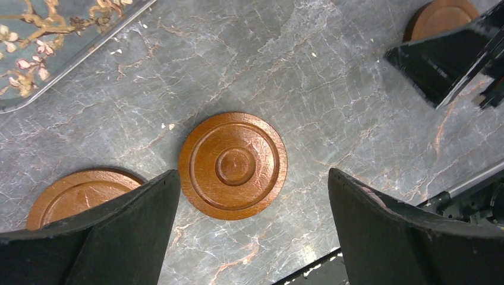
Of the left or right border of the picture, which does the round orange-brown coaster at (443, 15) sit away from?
Left
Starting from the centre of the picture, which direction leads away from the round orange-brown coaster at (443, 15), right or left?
Left
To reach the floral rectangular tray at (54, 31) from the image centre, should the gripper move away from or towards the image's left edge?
Towards
